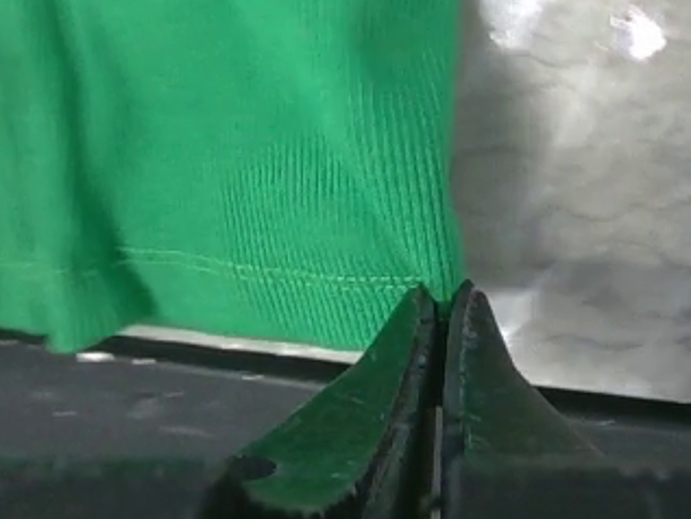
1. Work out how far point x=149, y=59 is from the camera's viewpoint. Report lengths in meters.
0.173 m from the camera.
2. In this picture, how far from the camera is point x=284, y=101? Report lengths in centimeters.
Looks like 16.4 cm.
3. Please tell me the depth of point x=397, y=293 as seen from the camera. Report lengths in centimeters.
Around 16.8 cm.
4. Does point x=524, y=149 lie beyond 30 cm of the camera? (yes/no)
No.
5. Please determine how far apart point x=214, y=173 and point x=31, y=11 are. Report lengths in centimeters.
The distance is about 4.7 cm.
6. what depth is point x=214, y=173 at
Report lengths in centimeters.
I'd say 17.7 cm.
